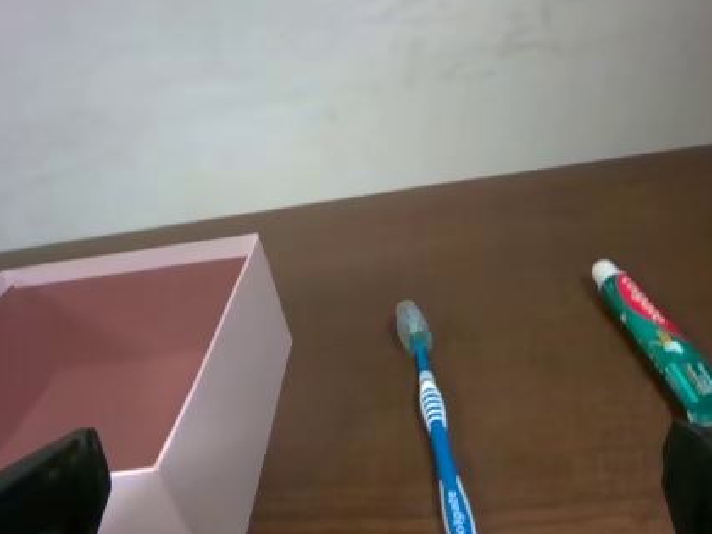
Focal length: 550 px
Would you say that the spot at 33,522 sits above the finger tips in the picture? No.
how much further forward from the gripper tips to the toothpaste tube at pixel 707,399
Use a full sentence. The fingertips would draw even with the toothpaste tube at pixel 707,399 after a forward move of 15.7 cm.
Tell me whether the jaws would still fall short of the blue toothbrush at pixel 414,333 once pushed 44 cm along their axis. No.
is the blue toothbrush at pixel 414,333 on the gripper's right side Yes.
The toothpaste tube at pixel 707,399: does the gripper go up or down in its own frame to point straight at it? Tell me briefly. Shift down.
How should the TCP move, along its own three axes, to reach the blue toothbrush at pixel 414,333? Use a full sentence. It's 2.8 cm to the right, 12.8 cm down and 24.0 cm forward in the gripper's frame.
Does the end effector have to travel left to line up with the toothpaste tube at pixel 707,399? No.
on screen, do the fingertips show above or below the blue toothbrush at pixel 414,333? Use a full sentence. In the image, the fingertips are below the blue toothbrush at pixel 414,333.
